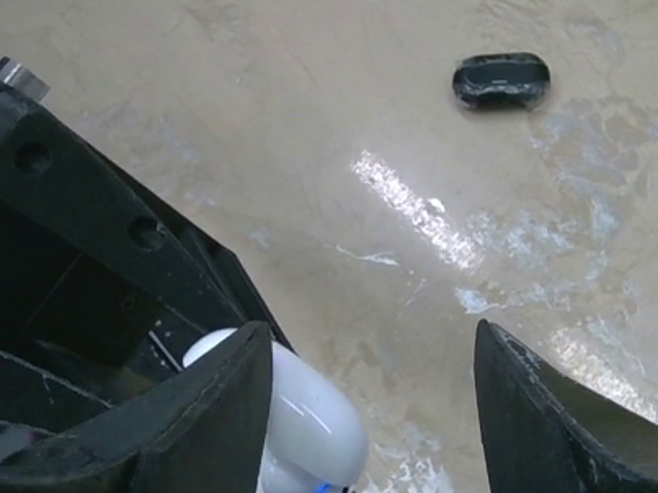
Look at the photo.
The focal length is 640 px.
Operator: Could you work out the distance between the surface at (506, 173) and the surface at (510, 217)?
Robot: Roughly 3.3 cm
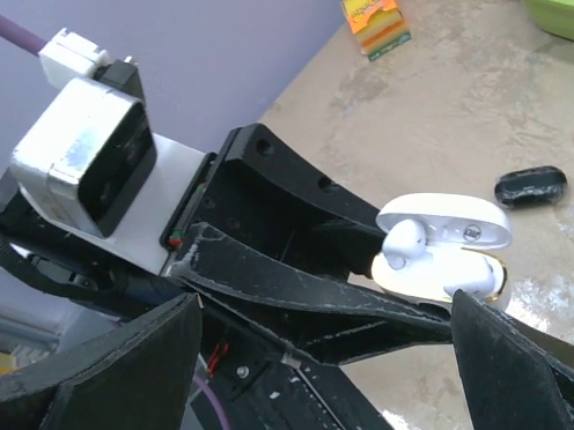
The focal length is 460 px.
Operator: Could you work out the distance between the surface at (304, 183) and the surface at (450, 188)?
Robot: Roughly 35.0 cm
